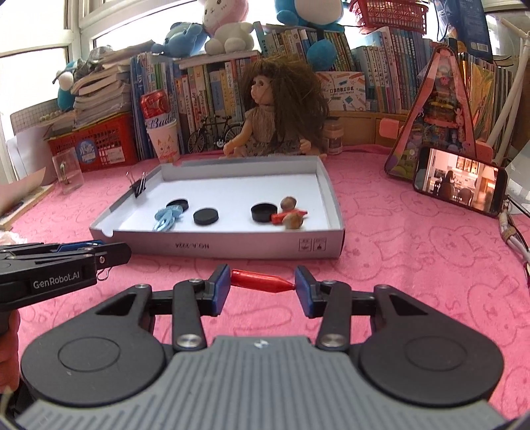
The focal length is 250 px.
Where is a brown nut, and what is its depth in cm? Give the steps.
Pixel: (293, 220)
Opposite edges: (282, 220), (303, 220)
Apparent size = 303 - 282 = 21 px
Real size ≈ 2.4 cm
Depth = focal length × real size / apparent size = 250 × 2.4 / 21 = 28.6 cm
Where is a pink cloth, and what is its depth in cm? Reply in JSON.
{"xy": [442, 253], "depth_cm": 22.2}
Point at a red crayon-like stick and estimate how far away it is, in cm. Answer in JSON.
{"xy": [241, 278], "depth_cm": 12.7}
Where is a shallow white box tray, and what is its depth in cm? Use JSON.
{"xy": [227, 185], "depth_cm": 41.0}
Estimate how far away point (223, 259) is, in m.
0.251
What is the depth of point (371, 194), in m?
0.353
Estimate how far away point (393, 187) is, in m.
0.368
